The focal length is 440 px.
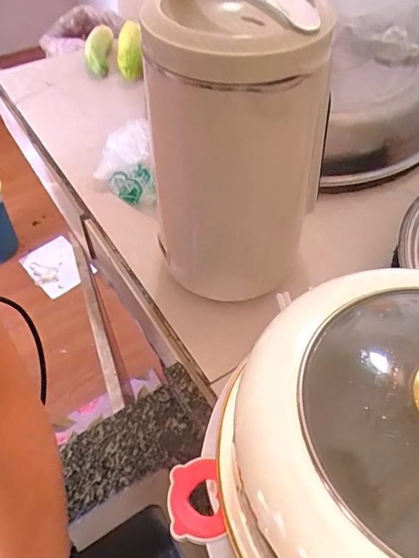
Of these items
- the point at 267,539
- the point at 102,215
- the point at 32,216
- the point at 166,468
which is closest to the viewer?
the point at 267,539

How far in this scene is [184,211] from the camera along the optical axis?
48.1 cm

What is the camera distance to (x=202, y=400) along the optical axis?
449mm

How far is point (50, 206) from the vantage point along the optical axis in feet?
5.767

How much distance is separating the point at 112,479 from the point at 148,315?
178 millimetres

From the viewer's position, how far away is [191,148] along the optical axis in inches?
16.10

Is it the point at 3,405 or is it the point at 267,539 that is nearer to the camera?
the point at 267,539

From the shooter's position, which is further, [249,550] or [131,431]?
[131,431]

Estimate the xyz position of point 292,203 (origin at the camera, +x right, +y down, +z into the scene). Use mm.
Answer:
(92, -84, 484)

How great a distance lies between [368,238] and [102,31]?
0.664 metres

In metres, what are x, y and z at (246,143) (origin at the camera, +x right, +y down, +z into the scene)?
(0.032, -0.118, 0.382)

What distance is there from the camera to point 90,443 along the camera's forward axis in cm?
46.2

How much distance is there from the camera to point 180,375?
46.2cm

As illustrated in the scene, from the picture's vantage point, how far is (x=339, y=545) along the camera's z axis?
0.188 meters

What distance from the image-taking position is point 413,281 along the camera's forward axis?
0.271 metres

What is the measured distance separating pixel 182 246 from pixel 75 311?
1099 millimetres

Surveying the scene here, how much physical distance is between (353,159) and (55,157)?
459mm

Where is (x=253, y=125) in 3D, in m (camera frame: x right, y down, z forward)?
(0.035, -0.124, 0.353)

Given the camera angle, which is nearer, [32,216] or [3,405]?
[3,405]

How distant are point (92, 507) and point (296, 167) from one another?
15.13 inches

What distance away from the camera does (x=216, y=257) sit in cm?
52.3

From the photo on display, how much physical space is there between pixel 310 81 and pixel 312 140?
0.098 metres

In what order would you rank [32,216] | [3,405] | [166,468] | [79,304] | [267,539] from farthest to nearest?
[32,216]
[79,304]
[166,468]
[3,405]
[267,539]
